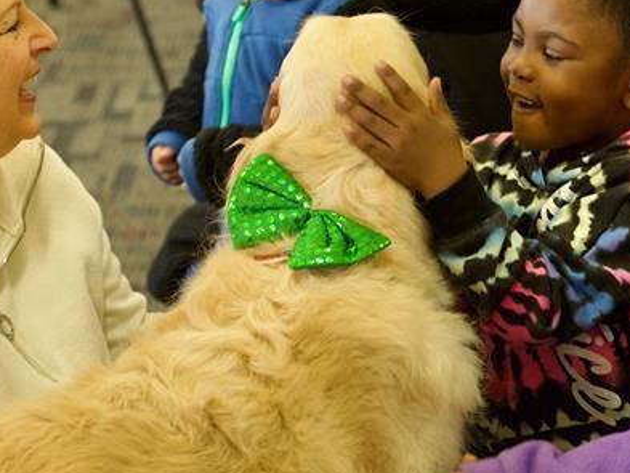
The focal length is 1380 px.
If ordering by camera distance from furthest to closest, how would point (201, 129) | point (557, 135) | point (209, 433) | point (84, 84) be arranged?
point (84, 84)
point (201, 129)
point (557, 135)
point (209, 433)

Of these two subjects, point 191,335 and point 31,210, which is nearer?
point 191,335

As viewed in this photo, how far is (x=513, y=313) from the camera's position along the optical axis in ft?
5.10

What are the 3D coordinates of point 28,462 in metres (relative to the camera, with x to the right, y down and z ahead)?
(-0.27, 0.22, 1.32)

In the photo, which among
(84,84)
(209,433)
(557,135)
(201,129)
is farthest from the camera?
(84,84)

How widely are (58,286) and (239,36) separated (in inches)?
22.1

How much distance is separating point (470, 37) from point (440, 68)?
0.08m

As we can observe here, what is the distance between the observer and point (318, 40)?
1642 millimetres

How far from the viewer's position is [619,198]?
155cm

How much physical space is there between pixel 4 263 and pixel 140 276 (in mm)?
1277

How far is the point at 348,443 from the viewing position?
146cm

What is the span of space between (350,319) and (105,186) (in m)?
2.03

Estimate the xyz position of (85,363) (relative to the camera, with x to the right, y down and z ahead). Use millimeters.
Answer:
(-309, 171, 1854)

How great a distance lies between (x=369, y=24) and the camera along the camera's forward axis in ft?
5.39

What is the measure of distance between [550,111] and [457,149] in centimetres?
17

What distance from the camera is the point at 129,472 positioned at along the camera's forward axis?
4.40 ft

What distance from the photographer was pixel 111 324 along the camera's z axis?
2019mm

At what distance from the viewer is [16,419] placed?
1.37m

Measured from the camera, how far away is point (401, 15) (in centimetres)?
207

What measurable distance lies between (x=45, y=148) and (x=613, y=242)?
0.86 m

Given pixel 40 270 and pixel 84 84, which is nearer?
pixel 40 270

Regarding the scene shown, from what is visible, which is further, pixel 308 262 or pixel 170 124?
pixel 170 124

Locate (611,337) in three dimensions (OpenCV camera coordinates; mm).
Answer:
(352, 120, 1643)
